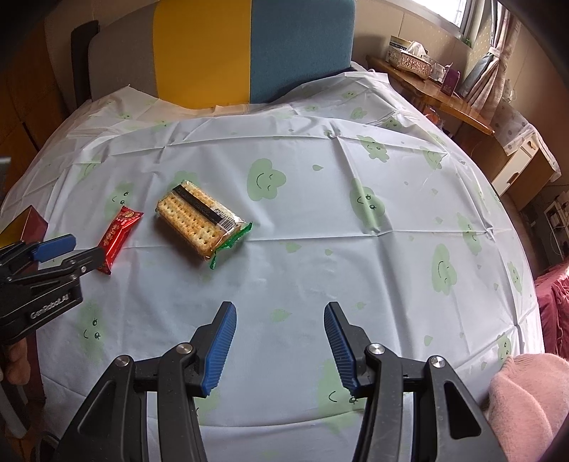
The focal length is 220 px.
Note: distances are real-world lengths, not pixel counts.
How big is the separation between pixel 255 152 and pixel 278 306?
0.197m

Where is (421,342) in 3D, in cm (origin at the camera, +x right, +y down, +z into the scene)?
(13.7, 9.1, 16.3)

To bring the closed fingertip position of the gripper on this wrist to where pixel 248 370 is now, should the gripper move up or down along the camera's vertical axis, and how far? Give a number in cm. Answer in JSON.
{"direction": "down", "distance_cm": 5.9}

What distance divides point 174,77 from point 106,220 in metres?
0.724

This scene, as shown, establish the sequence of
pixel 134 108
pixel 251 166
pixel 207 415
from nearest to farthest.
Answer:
pixel 207 415
pixel 251 166
pixel 134 108

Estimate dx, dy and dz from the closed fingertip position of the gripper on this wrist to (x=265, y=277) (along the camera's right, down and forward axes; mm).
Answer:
(-14, -11, 62)

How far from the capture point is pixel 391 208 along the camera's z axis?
0.237 meters

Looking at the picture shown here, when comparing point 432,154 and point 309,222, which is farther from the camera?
point 432,154

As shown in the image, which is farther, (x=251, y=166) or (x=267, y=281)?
(x=251, y=166)

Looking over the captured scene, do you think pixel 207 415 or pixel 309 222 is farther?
pixel 309 222

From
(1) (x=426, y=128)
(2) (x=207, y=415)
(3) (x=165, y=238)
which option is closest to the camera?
(2) (x=207, y=415)

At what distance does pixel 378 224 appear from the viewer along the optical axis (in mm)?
224

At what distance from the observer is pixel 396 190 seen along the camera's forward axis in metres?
0.252

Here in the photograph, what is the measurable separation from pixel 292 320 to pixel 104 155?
39.0 cm

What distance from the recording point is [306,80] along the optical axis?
2.042 ft

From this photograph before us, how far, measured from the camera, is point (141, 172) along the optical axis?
24.3 centimetres

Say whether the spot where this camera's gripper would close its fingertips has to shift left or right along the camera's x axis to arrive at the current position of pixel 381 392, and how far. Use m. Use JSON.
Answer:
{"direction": "right", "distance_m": 0.032}

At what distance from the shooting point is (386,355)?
72 millimetres

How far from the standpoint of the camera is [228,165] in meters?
0.253

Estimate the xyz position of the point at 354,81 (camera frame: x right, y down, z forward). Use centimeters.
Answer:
(24.1, -53.9, 52.6)

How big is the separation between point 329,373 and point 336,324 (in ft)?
0.283

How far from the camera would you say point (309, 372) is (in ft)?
0.501

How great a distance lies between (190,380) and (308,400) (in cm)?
12.2

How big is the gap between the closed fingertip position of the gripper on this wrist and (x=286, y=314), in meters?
0.050

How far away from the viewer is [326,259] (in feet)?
0.663

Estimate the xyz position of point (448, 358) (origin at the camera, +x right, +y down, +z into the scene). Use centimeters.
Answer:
(17.4, 11.3, 15.4)

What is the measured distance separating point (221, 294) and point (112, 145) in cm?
34.2
